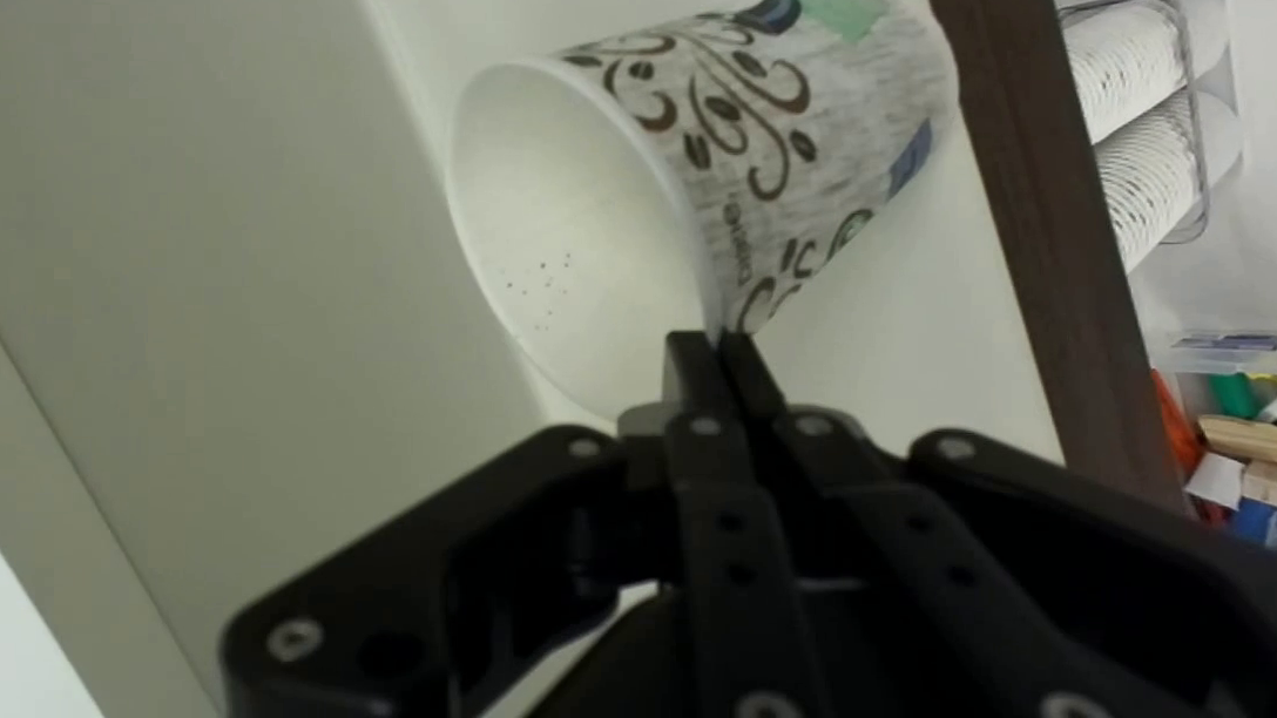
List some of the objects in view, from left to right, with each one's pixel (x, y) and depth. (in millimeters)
white paper cup stack: [1148, 168], 687 mm
orange plastic object: [1188, 449], 896 mm
green plastic object: [1235, 395], 842 mm

